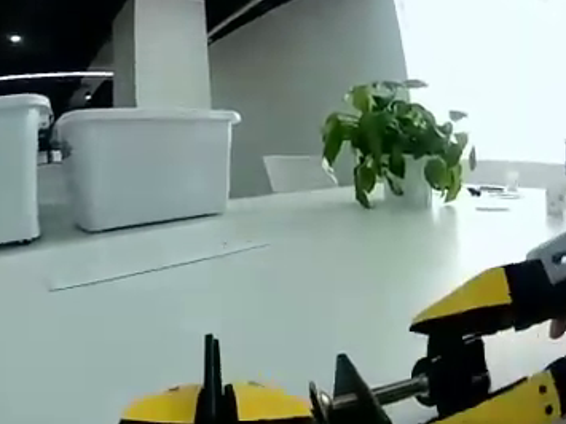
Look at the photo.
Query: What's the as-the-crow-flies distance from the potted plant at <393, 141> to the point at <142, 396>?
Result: Approx. 0.739 m
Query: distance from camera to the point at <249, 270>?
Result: Approx. 0.357 m
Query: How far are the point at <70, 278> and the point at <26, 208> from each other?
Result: Approx. 0.282 m
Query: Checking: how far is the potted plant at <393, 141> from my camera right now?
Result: Approx. 0.748 m
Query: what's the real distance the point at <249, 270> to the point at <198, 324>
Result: Approx. 0.133 m
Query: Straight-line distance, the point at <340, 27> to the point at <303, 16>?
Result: Approx. 0.525 m
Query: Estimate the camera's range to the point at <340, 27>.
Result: Approx. 2.715 m
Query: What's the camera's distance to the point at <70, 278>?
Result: Approx. 0.320 m
